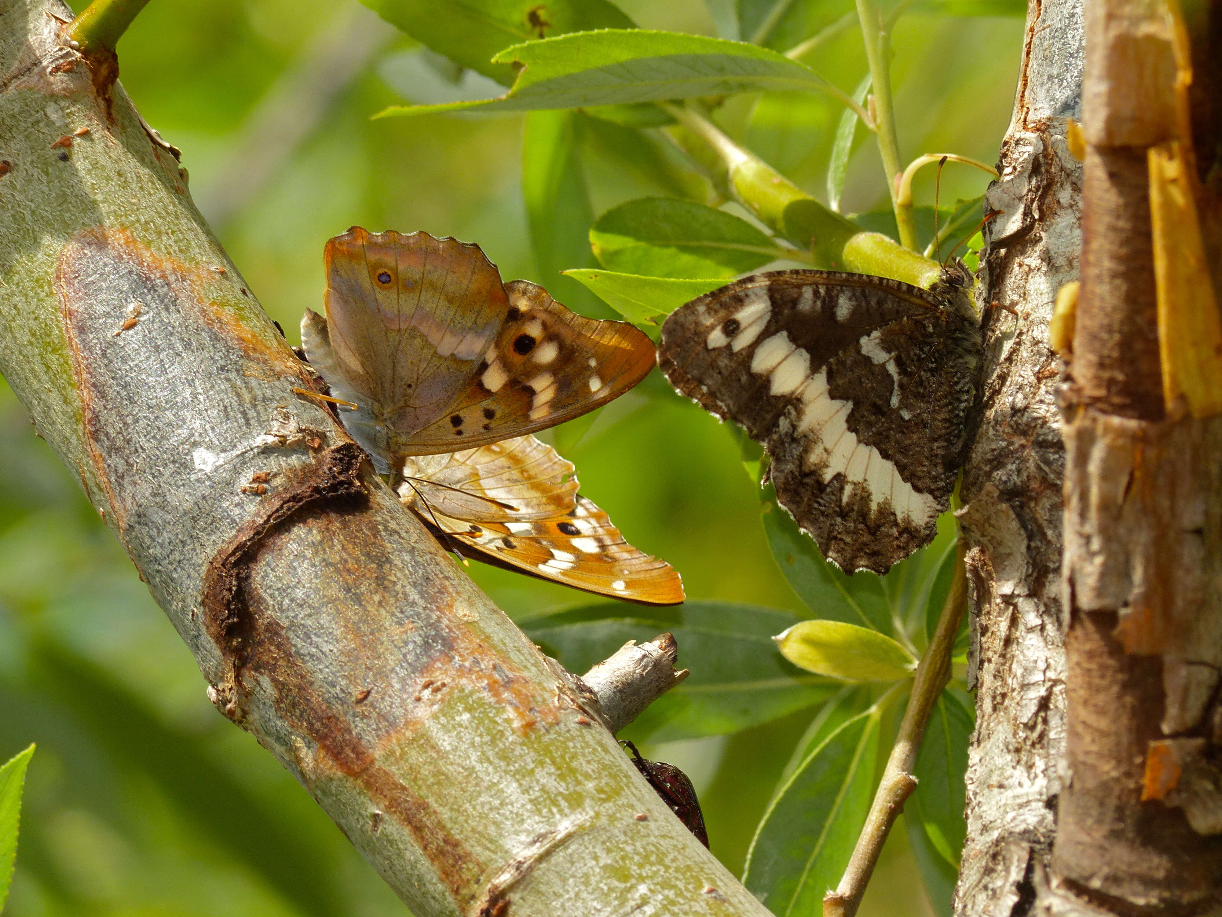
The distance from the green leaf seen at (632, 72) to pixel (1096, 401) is 9 cm.
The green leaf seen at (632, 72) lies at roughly 20 cm from the camera.
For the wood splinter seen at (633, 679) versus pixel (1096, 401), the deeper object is the wood splinter seen at (633, 679).
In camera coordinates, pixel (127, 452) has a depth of 16 cm.
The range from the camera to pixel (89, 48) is 17 cm.
